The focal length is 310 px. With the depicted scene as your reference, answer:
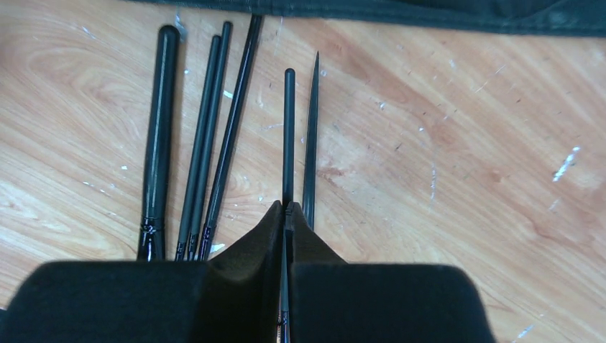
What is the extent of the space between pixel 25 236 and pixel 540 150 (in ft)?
1.10

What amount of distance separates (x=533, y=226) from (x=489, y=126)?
0.284 feet

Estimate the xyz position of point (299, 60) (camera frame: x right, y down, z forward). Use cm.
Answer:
(-0.2, -6.2, 17.2)

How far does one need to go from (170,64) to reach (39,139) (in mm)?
92

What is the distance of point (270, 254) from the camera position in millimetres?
84

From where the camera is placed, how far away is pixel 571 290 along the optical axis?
0.789 feet

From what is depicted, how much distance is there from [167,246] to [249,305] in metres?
0.17

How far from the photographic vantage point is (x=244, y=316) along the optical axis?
5.2 cm

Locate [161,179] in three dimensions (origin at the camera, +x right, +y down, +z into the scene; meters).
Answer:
(-0.083, 0.005, 0.179)

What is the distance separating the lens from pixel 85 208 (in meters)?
0.19

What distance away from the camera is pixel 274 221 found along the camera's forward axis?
113mm

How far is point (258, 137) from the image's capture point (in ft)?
0.60

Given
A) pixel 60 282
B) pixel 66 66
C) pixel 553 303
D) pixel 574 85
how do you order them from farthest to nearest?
1. pixel 553 303
2. pixel 574 85
3. pixel 66 66
4. pixel 60 282

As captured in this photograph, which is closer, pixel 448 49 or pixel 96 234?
pixel 448 49

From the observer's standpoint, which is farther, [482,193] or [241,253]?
[482,193]

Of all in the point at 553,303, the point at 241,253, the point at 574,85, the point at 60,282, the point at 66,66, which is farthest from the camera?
the point at 553,303

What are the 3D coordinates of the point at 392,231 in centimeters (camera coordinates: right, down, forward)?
(6.1, 4.1, 21.2)

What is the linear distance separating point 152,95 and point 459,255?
22.9cm

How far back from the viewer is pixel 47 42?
16.0 cm

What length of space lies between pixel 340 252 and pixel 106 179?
0.16 metres

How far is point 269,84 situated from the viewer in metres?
0.17

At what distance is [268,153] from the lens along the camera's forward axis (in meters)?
0.19
